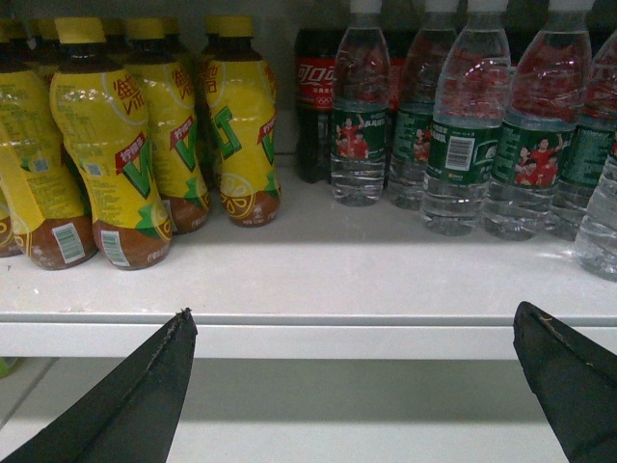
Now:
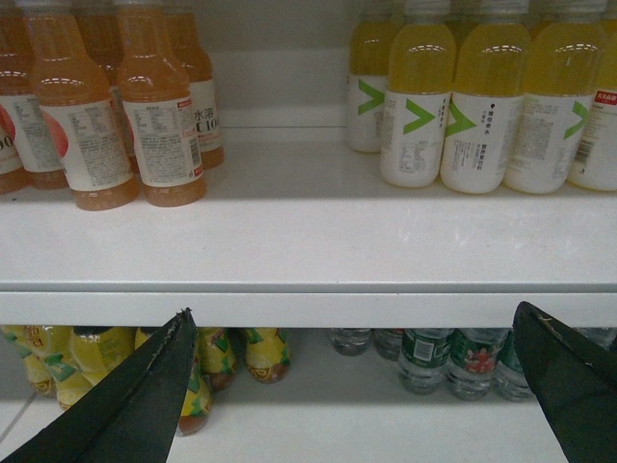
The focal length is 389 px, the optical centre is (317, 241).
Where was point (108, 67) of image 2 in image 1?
out of view
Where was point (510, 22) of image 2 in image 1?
out of view
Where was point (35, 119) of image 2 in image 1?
out of view
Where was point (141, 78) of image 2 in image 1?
out of view
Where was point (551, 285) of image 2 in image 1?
out of view
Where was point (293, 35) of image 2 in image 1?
out of view
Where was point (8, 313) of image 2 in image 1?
out of view
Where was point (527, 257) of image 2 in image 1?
out of view
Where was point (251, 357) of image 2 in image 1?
[227, 182]
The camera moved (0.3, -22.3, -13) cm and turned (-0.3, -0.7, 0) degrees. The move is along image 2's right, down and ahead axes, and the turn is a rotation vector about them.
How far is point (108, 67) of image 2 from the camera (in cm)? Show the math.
Same point in image 1: out of view, so can't triangulate
Depth ≈ 39.8 cm
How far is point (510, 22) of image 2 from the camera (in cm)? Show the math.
Same point in image 1: out of view, so can't triangulate
Depth ≈ 33.8 cm
